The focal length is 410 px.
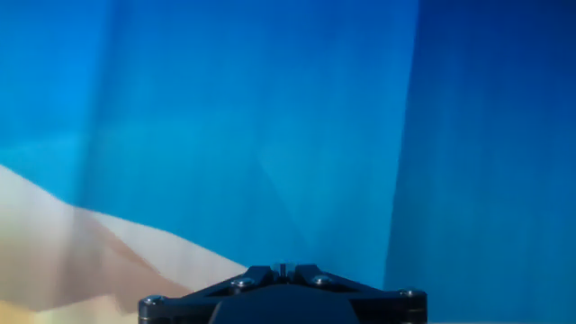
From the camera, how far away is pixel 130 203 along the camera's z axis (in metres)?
0.299

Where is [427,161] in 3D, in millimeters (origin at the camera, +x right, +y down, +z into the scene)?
(101, 2, 299)

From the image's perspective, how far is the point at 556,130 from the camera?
29.8 centimetres

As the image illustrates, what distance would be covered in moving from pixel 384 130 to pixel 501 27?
112 mm

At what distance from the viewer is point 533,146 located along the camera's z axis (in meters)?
0.298

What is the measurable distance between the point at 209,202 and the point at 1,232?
0.506ft

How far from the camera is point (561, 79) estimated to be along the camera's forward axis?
0.297 metres

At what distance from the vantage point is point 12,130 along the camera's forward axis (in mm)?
297

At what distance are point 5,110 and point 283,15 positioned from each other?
21.4cm

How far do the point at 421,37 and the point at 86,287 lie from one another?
306mm

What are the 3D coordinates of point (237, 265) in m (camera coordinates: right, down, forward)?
(-0.040, 0.080, 0.301)

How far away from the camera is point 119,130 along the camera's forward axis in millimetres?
297

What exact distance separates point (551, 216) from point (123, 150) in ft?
1.040

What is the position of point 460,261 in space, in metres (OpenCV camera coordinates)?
(0.125, 0.076, 0.301)

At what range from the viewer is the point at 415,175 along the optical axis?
299 mm

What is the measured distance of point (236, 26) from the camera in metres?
0.295

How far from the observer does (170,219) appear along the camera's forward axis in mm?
300
